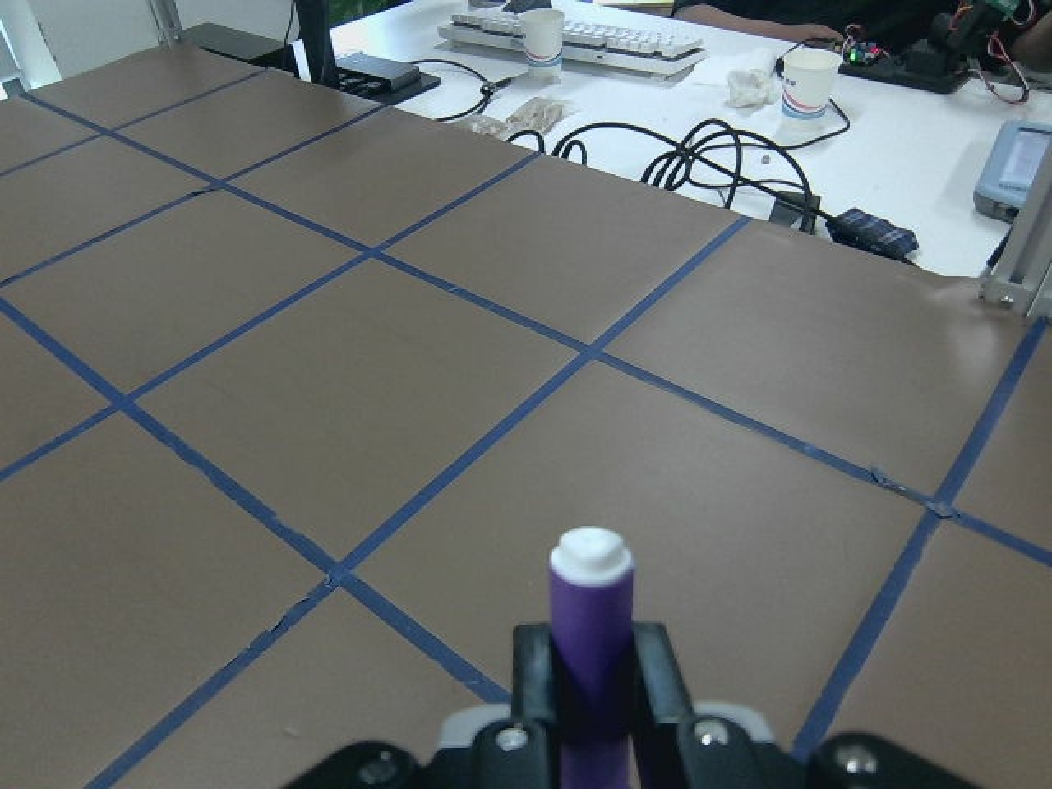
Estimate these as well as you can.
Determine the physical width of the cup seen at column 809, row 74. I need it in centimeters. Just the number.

5.7

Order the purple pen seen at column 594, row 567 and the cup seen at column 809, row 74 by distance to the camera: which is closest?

purple pen

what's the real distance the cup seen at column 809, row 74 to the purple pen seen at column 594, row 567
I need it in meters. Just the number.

0.969

